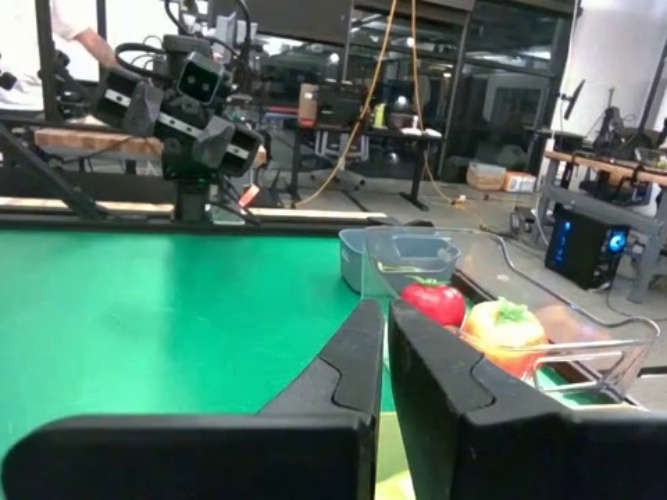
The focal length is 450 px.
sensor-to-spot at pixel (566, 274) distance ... 303 centimetres
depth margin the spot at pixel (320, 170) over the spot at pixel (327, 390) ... 403 centimetres
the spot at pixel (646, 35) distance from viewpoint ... 435 centimetres
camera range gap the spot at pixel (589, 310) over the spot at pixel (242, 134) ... 206 centimetres
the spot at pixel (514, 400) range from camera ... 6 centimetres
